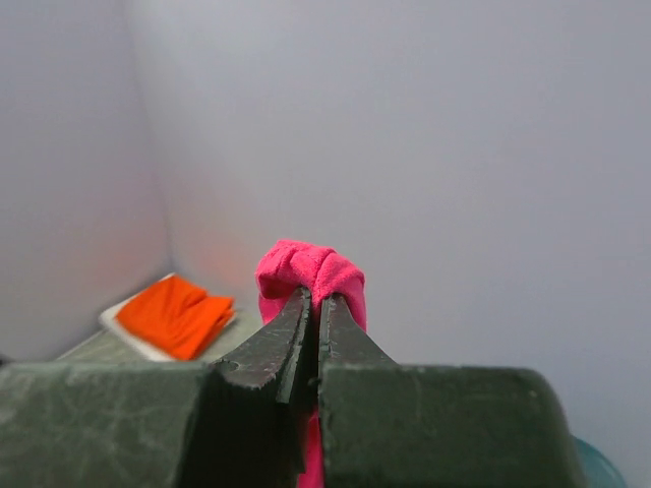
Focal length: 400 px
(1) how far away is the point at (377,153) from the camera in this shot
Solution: 681 millimeters
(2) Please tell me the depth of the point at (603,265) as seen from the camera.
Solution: 573 millimeters
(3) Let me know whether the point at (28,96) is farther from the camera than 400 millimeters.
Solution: yes
